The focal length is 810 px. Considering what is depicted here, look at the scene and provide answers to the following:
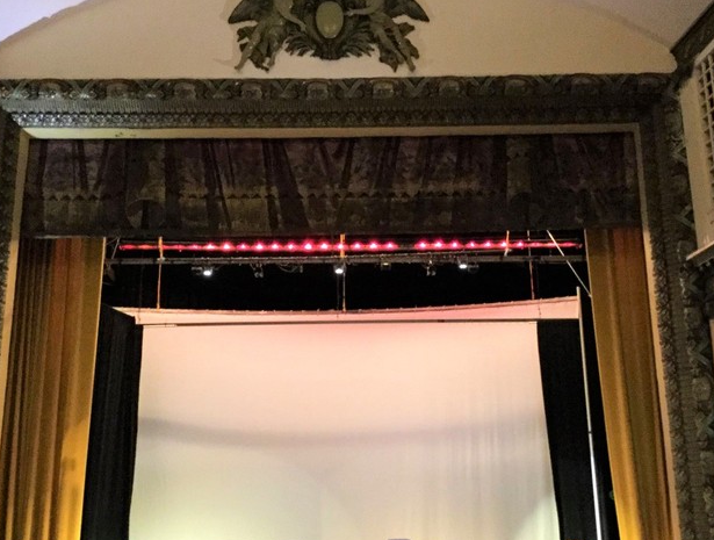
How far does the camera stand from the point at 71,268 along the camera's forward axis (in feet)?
22.3

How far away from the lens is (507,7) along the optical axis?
20.4ft

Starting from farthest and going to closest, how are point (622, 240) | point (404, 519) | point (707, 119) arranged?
point (404, 519) > point (622, 240) > point (707, 119)

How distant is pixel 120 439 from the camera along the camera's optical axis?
8.58m

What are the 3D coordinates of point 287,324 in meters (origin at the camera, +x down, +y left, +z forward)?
(0.63, 0.81, 9.42)

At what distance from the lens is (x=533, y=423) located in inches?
364

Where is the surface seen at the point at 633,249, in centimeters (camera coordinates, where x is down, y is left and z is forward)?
(-17, -228, 678)

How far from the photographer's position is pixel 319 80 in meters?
6.07

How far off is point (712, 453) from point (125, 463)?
18.9 ft

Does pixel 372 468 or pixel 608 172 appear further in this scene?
pixel 372 468

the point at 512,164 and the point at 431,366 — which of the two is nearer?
the point at 512,164

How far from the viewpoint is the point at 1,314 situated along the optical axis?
5888mm

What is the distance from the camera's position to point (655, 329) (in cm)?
605

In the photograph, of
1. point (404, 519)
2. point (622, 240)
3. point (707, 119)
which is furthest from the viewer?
point (404, 519)

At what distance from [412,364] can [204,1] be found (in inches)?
191

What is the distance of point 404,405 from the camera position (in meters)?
9.35

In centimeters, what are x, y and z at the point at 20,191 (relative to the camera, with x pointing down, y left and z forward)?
(-61, 259, 619)

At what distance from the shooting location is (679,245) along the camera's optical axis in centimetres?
591

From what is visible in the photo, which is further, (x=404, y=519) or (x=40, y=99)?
(x=404, y=519)

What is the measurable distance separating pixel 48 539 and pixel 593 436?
18.3 ft

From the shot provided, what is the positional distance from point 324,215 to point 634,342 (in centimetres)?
271

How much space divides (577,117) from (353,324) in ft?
13.6

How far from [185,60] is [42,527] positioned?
372 cm
